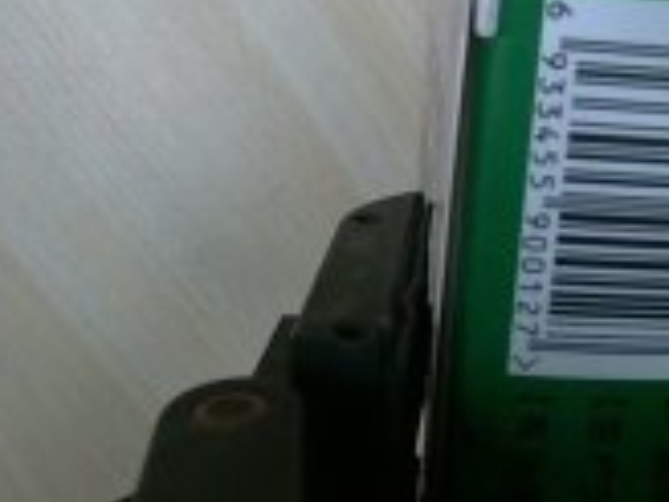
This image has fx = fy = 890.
The scene depth at the surface at 214,193 is 0.221 m.
The scene depth at the surface at 124,79 is 0.214 m.
The scene depth at the surface at 250,34 is 0.207 m.
The scene depth at the surface at 206,430 is 0.071 m.
The scene depth at the surface at 116,332 is 0.237 m.
The scene depth at the surface at 71,22 is 0.210 m.
The picture puts the surface at 601,287 at a depth of 0.077 m.
The estimated distance from the surface at 71,22 to the surface at 206,430 is 0.162 m.
